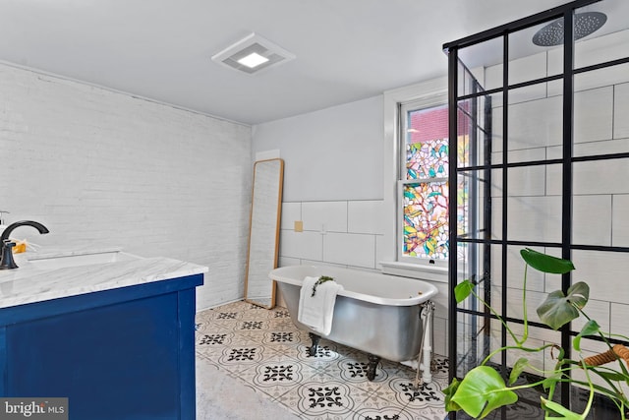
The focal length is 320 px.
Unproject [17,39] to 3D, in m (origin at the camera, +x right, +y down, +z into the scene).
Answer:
(-1.95, -1.12, 2.10)

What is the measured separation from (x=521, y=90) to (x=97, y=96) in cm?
332

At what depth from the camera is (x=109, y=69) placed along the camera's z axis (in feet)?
8.36

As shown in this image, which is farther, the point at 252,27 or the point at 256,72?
the point at 256,72

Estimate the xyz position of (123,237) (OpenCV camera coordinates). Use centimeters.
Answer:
(-184, 26, 307)

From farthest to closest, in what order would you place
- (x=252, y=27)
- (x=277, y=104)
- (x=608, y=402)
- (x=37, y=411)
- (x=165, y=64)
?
(x=277, y=104)
(x=165, y=64)
(x=252, y=27)
(x=608, y=402)
(x=37, y=411)

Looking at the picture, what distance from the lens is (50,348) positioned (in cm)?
101

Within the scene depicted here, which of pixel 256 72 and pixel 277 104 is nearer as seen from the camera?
pixel 256 72

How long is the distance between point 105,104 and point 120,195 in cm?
84

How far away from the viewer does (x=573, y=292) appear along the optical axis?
1068 mm

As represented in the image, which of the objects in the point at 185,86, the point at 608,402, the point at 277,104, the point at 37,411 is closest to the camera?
the point at 37,411

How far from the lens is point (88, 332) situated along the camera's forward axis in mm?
1076

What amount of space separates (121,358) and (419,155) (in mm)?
2618

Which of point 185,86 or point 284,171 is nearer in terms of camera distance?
point 185,86

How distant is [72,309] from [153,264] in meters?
0.36

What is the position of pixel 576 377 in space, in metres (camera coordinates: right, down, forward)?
(1.39, 0.89, 1.70)

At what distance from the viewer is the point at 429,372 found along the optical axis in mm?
2305

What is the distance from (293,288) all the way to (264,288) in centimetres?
129

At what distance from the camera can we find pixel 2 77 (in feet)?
7.98

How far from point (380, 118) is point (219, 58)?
155 cm

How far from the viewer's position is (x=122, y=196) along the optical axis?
3076 millimetres

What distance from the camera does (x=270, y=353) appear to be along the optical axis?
2701 millimetres

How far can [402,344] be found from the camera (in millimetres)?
2227
